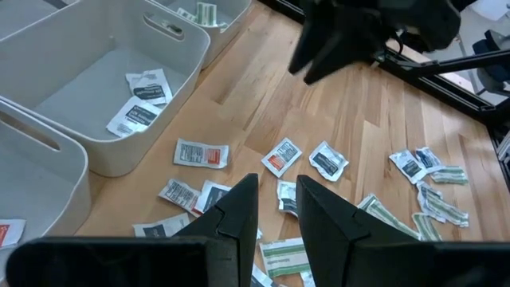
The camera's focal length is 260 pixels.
Query: Measured from the gripper's fingertips, which is farther: the green-and-white strip sachet @ (x=429, y=232) or the white sachet @ (x=195, y=154)?
Result: The green-and-white strip sachet
Query: From the gripper's fingertips, is the orange label @ (x=213, y=152) farther than 17 centimetres away in a straight line? Answer yes or no.
Result: Yes
